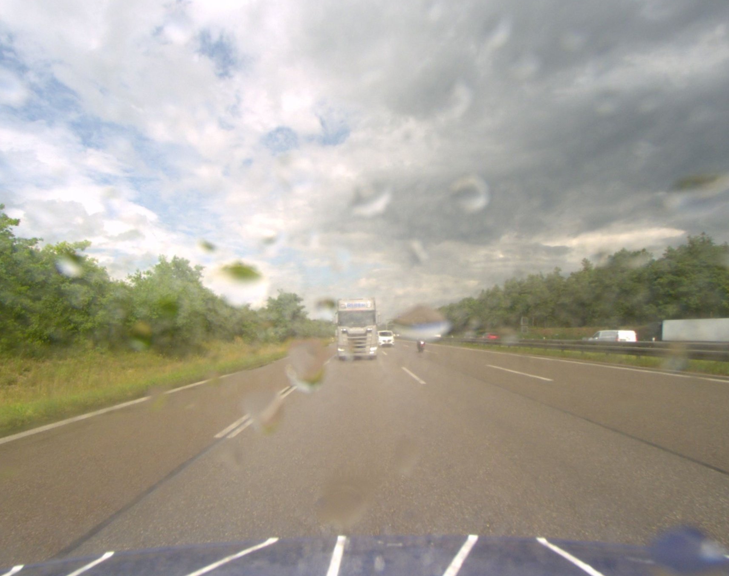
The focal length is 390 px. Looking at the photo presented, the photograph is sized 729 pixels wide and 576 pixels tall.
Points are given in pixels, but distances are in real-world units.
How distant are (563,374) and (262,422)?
11.5m

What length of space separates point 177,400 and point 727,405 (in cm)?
1264

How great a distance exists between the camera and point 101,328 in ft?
62.1

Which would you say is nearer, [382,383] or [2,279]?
[382,383]

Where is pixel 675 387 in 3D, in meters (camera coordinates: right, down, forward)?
(8.20, 2.69, 10.55)

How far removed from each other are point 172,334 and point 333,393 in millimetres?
18745

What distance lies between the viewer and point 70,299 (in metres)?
19.2

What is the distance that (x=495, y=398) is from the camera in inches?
371

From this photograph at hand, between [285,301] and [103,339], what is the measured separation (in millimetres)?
43544

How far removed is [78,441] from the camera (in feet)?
19.3

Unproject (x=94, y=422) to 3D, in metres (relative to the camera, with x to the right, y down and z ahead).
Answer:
(-5.55, 2.74, 7.32)

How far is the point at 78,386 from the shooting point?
47.2ft

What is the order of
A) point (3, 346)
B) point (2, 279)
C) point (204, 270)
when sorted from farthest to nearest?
point (204, 270) > point (2, 279) > point (3, 346)

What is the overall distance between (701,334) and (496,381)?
2270 inches

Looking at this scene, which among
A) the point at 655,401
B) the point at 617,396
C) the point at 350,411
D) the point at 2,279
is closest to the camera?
the point at 350,411

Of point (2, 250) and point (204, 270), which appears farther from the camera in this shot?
point (204, 270)

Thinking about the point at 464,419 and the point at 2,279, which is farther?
the point at 2,279

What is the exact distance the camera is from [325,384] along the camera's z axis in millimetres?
12515

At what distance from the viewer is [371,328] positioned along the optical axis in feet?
78.3

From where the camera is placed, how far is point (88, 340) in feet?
60.7

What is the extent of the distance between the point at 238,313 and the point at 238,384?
3049cm

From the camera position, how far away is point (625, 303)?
233ft

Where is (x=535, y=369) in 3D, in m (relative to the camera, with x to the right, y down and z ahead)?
(7.11, 3.45, 16.41)
